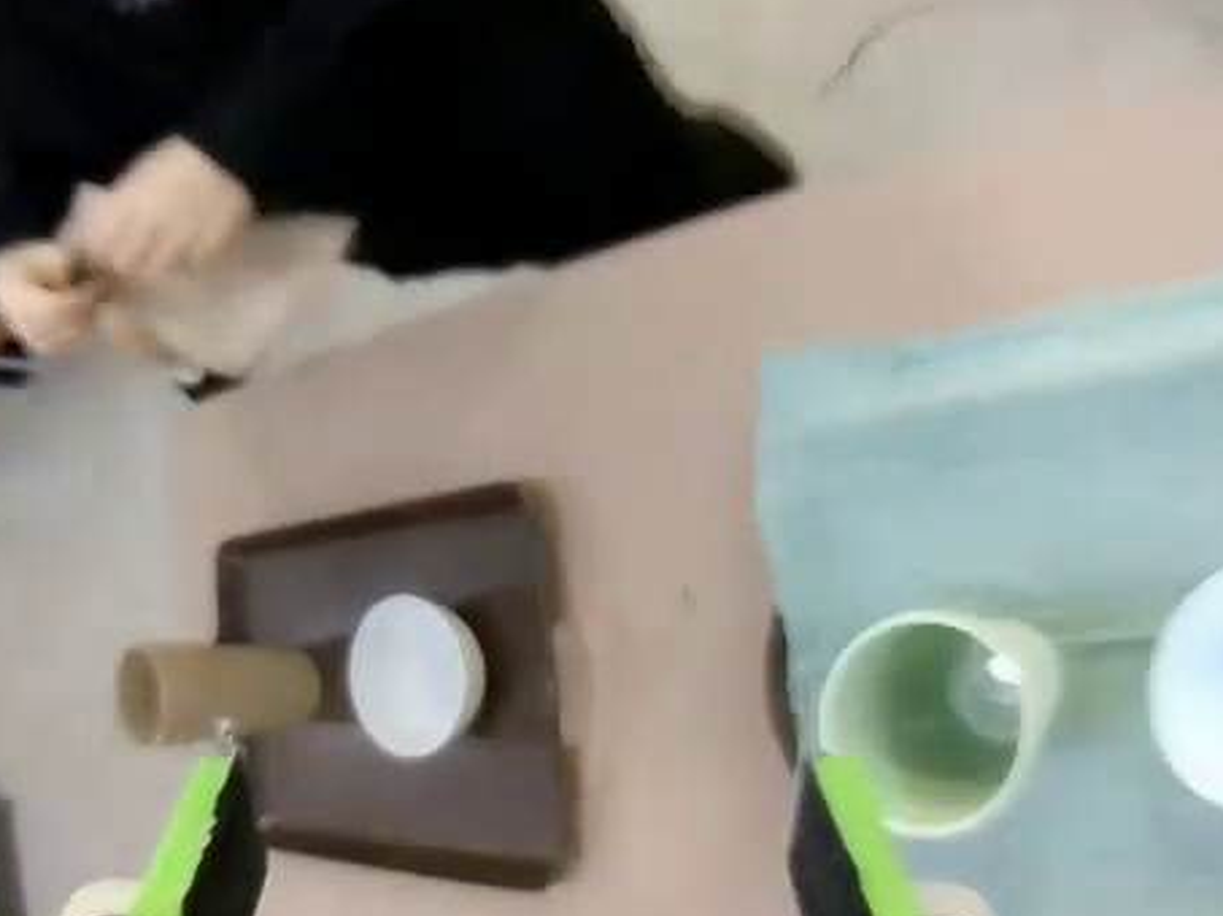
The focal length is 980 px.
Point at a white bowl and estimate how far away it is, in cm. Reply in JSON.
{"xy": [414, 666], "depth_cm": 72.2}
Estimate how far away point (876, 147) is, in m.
1.393
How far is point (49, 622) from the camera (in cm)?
333.3
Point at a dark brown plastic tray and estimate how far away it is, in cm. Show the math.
Pixel: (481, 814)
Opposite edges: (381, 510), (409, 871)
Apparent size = √((409 - 381)² + (871 - 510)²) = 362 px
Physical size ≈ 28.7 cm
Depth = focal length · physical size / apparent size = 980 · 28.7 / 362 = 77.7 cm
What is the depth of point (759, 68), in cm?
152.1
